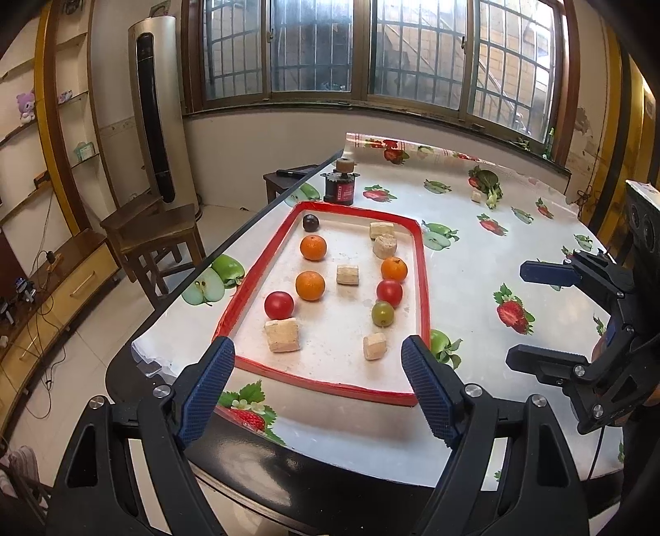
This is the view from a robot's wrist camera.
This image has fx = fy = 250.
the depth at the point at (169,185)? Tell me briefly.
Somewhere near 5.2 feet.
Of the point at (357,107) and the point at (371,299), which one is farther from the camera? Answer in a sentence.
The point at (357,107) is farther.
The point at (252,173) to the point at (357,107), how far? Tell me briefly.
Roughly 3.0 feet.
Out of the point at (358,342) and the point at (262,140), which one is the farther away? Answer in a sentence.
That would be the point at (262,140).
Length of the straight line joining the point at (262,140) and the point at (358,342)? Answer in a sentence.
It's about 5.5 feet.
